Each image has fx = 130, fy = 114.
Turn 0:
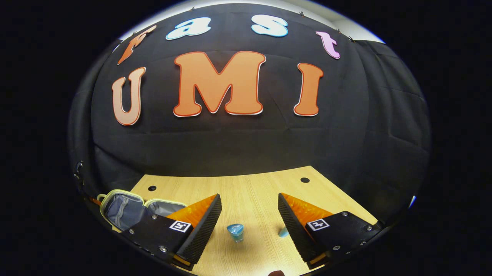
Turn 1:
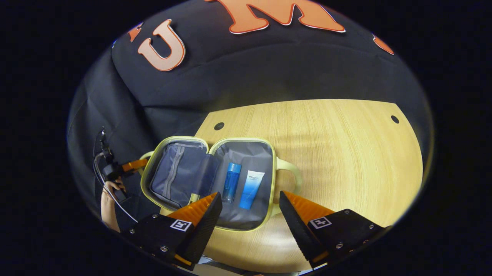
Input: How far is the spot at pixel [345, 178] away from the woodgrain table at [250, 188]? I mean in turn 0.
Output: approximately 778 millimeters
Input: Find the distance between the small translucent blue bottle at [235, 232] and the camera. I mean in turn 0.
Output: approximately 222 millimeters
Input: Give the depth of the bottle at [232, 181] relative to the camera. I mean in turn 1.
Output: approximately 338 millimeters
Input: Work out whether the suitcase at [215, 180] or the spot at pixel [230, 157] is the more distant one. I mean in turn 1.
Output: the spot at pixel [230, 157]
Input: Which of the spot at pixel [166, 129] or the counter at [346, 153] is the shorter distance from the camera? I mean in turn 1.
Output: the counter at [346, 153]
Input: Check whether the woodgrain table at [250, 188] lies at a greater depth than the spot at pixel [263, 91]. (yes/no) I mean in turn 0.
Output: yes
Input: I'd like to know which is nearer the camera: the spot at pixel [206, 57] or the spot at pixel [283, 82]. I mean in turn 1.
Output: the spot at pixel [206, 57]
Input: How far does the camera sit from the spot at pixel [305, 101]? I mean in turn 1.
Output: approximately 500 millimeters
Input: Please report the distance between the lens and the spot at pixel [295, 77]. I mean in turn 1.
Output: approximately 374 millimeters
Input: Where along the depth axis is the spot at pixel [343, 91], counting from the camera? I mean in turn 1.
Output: approximately 359 millimeters
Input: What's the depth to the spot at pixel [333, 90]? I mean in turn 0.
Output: approximately 513 millimeters
